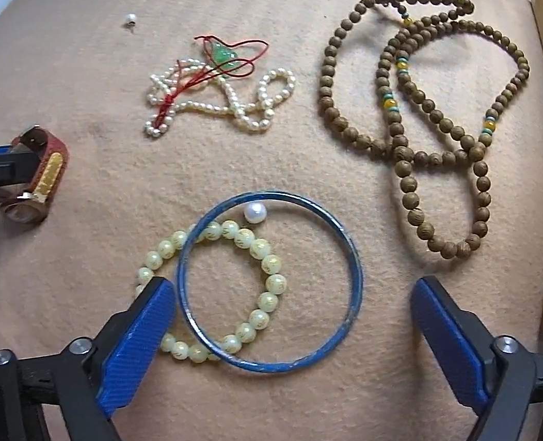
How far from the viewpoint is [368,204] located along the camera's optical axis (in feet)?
0.402

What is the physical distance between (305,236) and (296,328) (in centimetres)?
3.6

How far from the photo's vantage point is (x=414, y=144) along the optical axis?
12.6 centimetres

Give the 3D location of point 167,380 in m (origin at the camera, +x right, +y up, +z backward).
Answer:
(-0.044, -0.067, -0.116)

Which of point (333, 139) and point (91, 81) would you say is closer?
point (333, 139)

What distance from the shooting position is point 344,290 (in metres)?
0.115

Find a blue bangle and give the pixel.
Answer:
(269,282)

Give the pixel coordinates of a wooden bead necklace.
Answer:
[424, 137]

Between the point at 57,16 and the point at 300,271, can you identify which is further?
the point at 57,16

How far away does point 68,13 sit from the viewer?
0.212m

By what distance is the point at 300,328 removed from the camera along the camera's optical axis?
114 millimetres

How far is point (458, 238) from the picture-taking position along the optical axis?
11.3 centimetres

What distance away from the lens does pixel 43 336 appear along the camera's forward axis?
13.0cm

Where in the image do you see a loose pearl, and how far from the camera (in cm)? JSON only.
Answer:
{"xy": [254, 213], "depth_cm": 12.6}

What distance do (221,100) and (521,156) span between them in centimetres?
15.1

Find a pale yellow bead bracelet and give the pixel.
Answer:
(217, 286)

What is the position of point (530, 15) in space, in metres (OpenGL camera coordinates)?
(0.194, 0.149, -0.139)

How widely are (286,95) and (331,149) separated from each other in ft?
0.115

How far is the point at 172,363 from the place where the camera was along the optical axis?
118 millimetres

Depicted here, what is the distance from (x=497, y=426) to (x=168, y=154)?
157mm

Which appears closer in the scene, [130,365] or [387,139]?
[130,365]
